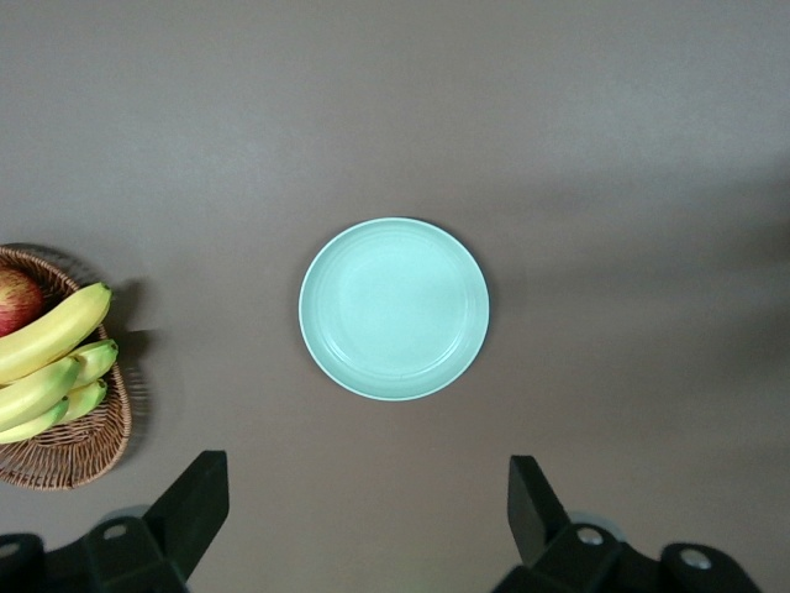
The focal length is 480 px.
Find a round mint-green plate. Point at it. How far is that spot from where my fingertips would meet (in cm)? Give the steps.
Where the fingertips would meet: pixel (368, 482), depth ≈ 16.4 cm
Round mint-green plate: pixel (393, 299), depth ≈ 51.6 cm
Forward = object depth − fingertip depth = 51.6 − 16.4 = 35.2 cm
Right of the fingertips ≈ 0.4 cm
Down from the fingertips ≈ -6.5 cm
Total distance = √(forward² + right² + down²) = √(35.2² + 0.4² + (-6.5)²) = 35.8 cm
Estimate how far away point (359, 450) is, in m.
0.569
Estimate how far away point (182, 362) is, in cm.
53.8
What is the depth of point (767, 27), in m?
0.463
